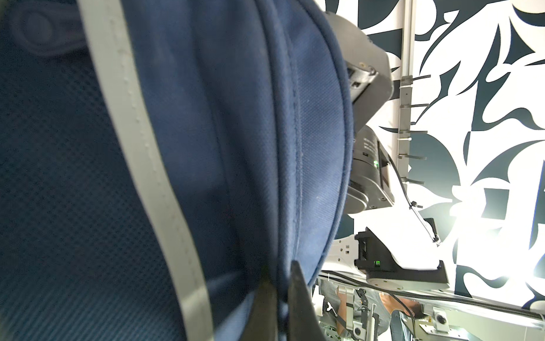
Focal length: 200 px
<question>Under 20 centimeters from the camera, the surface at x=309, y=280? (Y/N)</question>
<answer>Y.</answer>
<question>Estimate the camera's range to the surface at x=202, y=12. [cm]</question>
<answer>Around 5.6 centimeters.</answer>
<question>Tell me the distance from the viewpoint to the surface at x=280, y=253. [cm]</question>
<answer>Around 8.3 centimeters.</answer>
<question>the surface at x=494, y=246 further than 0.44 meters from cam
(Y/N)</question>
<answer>Y.</answer>
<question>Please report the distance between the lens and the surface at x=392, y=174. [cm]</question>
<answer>Around 18.9 centimeters.</answer>
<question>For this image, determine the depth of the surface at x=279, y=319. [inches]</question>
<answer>Around 3.0 inches.</answer>
